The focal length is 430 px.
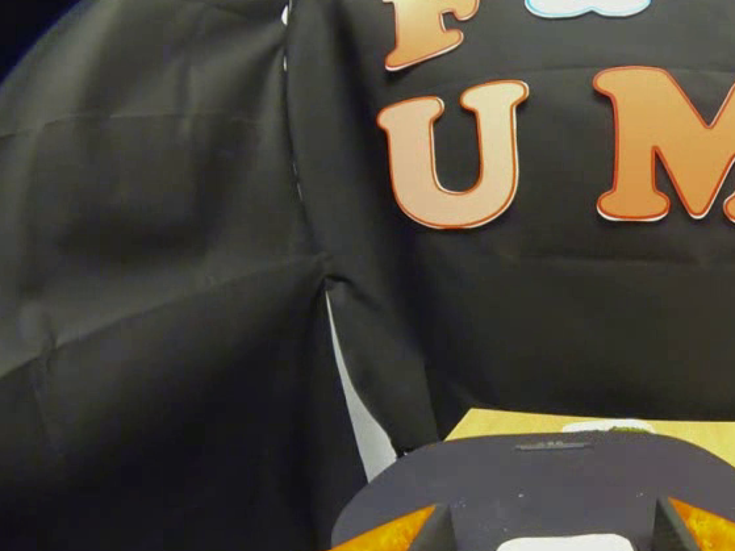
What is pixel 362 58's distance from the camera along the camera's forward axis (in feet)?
2.716

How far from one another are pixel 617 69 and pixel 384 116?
1.475ft

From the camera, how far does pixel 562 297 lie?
25.58 inches

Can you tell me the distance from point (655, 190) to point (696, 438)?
459 millimetres

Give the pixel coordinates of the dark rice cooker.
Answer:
[554,485]

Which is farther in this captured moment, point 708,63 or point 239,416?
point 239,416

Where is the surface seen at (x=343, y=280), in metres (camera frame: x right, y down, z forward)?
(-0.055, 0.012, 0.969)

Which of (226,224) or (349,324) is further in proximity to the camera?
(349,324)

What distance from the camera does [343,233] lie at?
0.937m

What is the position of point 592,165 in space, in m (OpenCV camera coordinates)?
(0.336, -0.212, 0.579)

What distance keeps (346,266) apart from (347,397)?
0.367 metres

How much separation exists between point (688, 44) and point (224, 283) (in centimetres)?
93.2

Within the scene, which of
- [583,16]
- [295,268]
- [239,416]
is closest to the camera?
[583,16]

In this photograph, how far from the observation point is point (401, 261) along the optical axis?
0.887 meters

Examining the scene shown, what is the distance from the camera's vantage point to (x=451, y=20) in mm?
690

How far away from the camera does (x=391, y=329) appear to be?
959 millimetres

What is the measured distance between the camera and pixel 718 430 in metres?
0.439

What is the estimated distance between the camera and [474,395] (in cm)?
82.5
